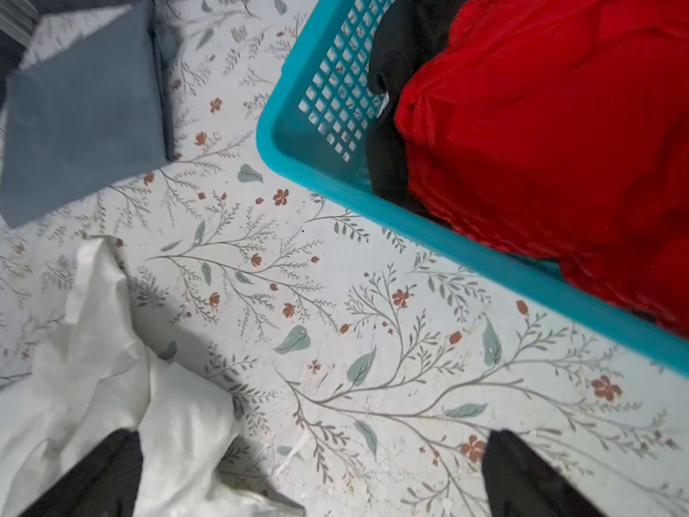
If I wanted my jaws lined up with the teal basket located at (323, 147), how far would I slide sideways? Tell me briefly. -> 0.4 inches to the right, approximately.
find the forward offset of the teal basket from the fingertips along the approach axis
Tell me briefly. -> Approx. 9.4 inches.
